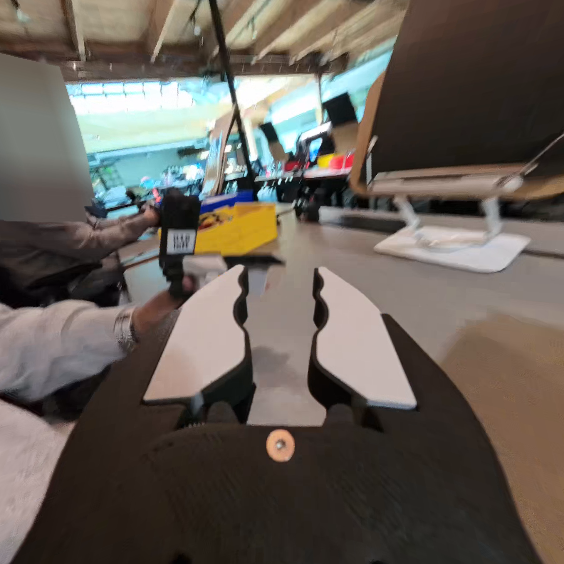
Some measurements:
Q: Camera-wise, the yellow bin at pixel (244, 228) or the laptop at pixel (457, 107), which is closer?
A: That's the laptop.
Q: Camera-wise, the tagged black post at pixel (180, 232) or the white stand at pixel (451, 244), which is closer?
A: That's the tagged black post.
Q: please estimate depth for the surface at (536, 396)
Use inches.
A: I'd estimate 8.1 in.
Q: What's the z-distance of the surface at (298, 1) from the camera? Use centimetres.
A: 426.1 cm or so.
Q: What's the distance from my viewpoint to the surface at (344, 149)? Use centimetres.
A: 211.3 cm from the camera.
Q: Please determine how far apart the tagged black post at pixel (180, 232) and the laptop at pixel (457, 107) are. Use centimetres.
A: Roughly 44.6 cm.
